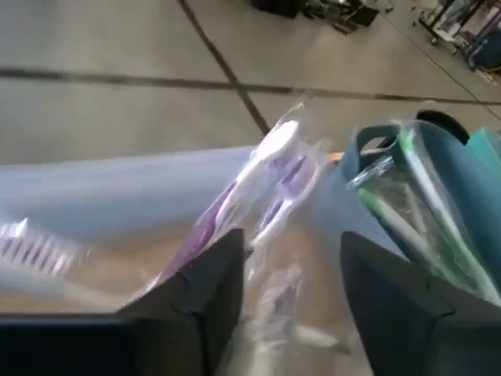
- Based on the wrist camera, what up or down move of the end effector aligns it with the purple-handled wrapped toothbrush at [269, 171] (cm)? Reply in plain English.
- Target offset 0.5 centimetres up.
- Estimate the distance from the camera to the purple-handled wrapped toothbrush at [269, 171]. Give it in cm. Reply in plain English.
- Looks like 17.6 centimetres.
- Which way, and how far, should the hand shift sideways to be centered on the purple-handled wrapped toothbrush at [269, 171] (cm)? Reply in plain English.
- Best guess: 0.6 centimetres to the left.
